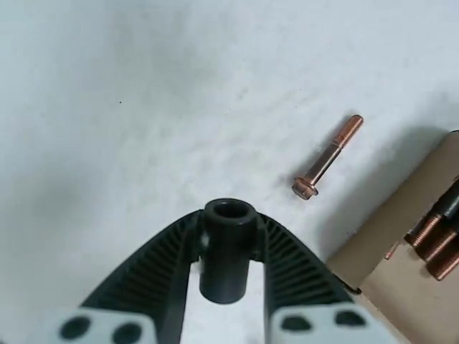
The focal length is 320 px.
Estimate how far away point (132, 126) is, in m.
0.230
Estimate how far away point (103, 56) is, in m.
0.227
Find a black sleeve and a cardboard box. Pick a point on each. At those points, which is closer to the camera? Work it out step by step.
Black sleeve: pixel (227, 248), depth ≈ 12.1 cm
Cardboard box: pixel (401, 279), depth ≈ 25.3 cm
Depths: 12.1 < 25.3
Closer to the camera: black sleeve
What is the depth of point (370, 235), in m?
0.231
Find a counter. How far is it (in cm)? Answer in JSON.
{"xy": [143, 87], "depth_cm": 23.0}
